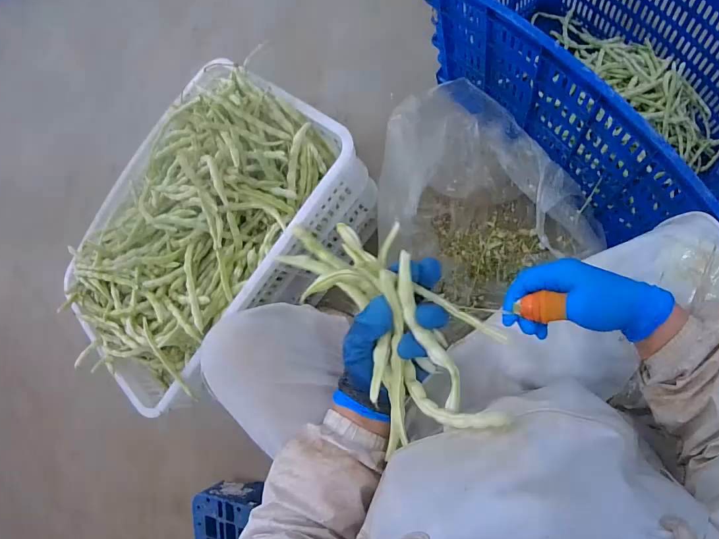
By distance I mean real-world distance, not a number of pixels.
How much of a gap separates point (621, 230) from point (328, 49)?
997 mm

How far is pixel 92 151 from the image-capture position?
139.5 cm

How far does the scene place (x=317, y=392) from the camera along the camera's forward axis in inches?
17.12

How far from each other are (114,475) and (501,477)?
1315mm

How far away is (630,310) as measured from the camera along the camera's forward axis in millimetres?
291

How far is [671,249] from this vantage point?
348mm

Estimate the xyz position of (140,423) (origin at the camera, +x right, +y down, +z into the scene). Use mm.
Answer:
(-651, 462, 1020)

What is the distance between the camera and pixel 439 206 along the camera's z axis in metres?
0.885

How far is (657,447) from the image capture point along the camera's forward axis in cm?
31.2

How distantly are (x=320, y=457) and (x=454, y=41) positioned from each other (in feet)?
2.659

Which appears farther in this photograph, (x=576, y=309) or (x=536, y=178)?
(x=536, y=178)

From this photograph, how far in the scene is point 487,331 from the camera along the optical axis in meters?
0.344

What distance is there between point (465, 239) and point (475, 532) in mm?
711

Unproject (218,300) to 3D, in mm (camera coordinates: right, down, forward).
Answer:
(-231, 51, 637)

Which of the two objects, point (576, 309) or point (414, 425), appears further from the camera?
point (414, 425)

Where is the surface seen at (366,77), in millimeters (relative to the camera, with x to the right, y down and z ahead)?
(20, -564, 1105)

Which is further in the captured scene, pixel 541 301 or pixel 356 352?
pixel 356 352

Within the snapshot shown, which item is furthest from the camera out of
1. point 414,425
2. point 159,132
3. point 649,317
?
point 159,132

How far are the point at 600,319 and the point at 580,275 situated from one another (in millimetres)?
42

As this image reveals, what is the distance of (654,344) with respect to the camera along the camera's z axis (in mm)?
286

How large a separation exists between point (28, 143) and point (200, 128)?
1440mm

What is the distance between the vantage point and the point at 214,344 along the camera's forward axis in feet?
1.497

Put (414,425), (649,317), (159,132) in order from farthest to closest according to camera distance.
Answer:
(159,132), (414,425), (649,317)
